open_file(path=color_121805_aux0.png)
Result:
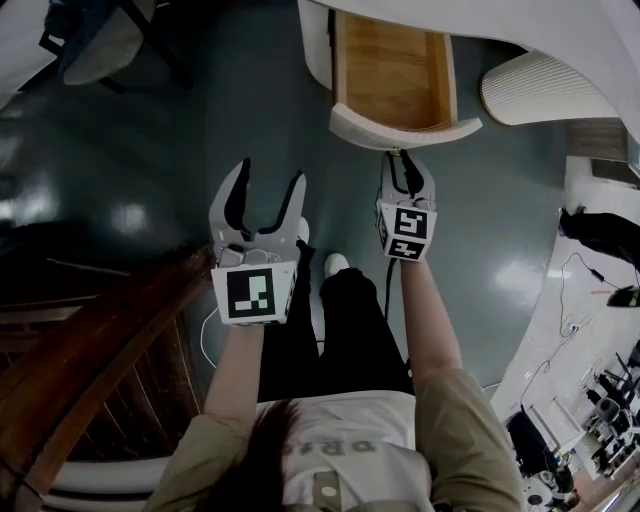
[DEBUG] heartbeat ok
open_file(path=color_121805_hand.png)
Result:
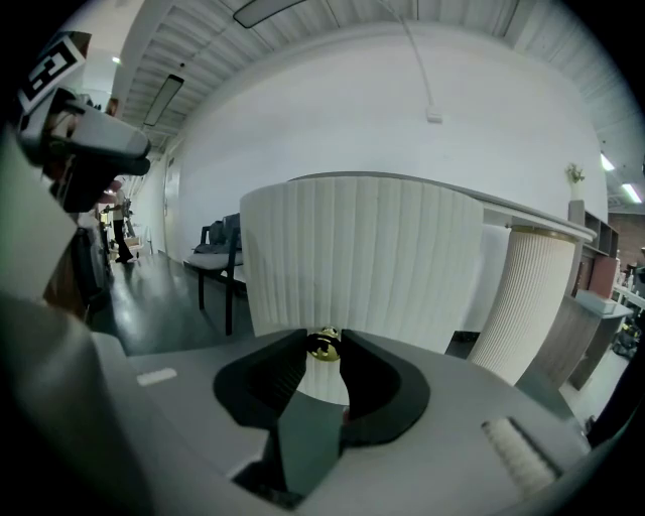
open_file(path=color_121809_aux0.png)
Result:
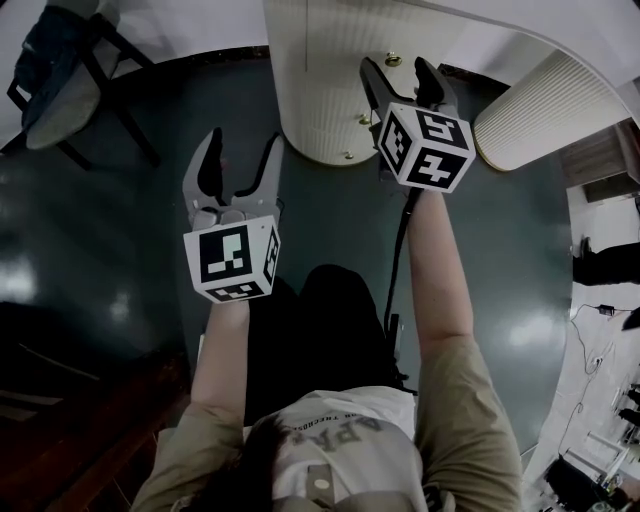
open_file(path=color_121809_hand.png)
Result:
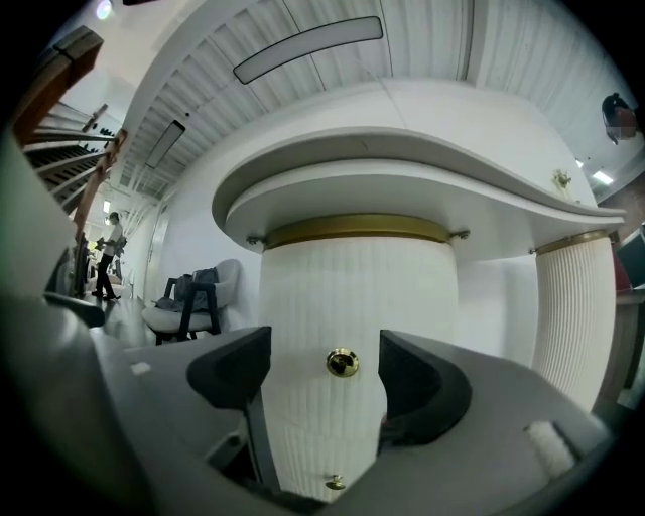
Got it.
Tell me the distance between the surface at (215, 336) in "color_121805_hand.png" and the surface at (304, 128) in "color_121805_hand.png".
138.0 cm

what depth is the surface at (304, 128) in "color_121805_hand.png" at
80.8 cm

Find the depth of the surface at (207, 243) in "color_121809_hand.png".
103.5 cm

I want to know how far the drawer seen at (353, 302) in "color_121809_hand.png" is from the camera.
12.9 cm

